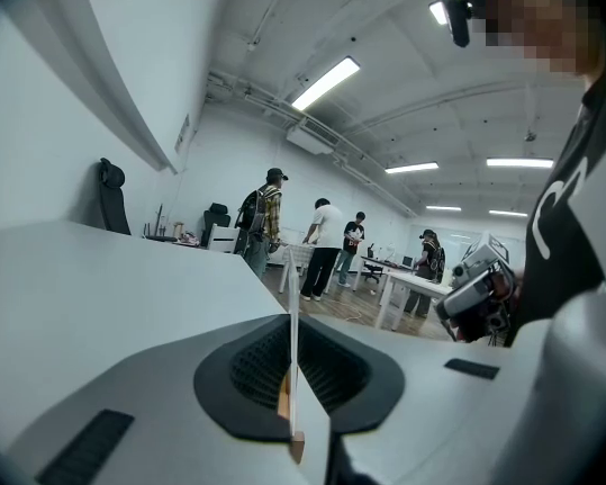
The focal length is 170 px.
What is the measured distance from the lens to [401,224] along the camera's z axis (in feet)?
19.101

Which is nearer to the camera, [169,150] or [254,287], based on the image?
[254,287]

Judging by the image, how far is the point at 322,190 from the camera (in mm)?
3705

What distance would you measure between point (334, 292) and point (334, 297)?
293mm

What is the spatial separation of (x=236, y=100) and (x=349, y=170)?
107.17 inches

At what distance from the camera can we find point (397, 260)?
2946 mm

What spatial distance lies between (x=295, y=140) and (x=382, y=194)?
308.0 cm

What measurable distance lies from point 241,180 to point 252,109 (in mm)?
1404

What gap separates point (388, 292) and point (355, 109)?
9.363ft

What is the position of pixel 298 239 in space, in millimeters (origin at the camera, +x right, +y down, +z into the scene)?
(-65, -49, 2449)

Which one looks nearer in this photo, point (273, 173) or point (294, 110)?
point (273, 173)

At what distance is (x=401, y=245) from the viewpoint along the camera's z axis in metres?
6.037

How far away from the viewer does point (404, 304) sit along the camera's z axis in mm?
1922

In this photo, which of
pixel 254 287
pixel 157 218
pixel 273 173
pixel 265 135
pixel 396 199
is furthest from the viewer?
pixel 396 199

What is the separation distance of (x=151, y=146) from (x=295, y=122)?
2.378 meters

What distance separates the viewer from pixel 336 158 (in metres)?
3.360

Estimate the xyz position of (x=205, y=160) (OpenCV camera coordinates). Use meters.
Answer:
(-1.610, -1.361, 2.384)

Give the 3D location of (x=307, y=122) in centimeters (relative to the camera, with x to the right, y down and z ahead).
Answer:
(9.8, -207.7, 255.6)

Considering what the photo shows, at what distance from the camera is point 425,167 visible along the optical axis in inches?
104.30

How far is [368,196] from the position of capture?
4.590 metres

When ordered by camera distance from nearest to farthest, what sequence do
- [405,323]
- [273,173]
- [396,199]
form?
[273,173]
[405,323]
[396,199]

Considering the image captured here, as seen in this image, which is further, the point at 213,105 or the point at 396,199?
the point at 396,199

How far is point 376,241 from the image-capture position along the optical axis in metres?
5.069
